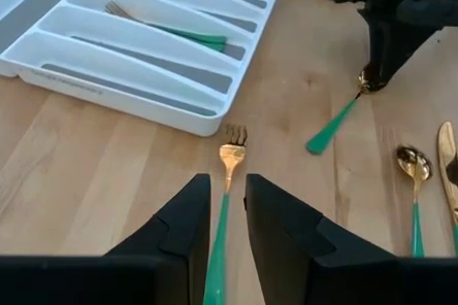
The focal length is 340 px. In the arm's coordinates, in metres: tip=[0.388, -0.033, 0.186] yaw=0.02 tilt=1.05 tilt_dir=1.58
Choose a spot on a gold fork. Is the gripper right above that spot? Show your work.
Gold fork: at (226, 192)
Spot straight below the gripper: below the image
Gap right in the image ≈ 0.016 m
Gap up in the image ≈ 0.106 m
Image right, in the arm's axes = (cos(yaw), sin(yaw)) = (cos(0.02), sin(0.02)) = (1.000, 0.020)
Image up, in the arm's axes = (-sin(yaw), cos(yaw)) = (-0.020, 1.000)
Move = gap right * image right + gap up * image up = 0.016 * (1.000, 0.020) + 0.106 * (-0.020, 1.000) = (0.014, 0.106) m
Goal = tip + move = (0.388, -0.033) + (0.014, 0.106) = (0.402, 0.073) m
Length of the move = sqrt(0.014^2 + 0.106^2) = 0.107 m
Lined up (within 0.02 m)? 0.107 >= 0.02, so no
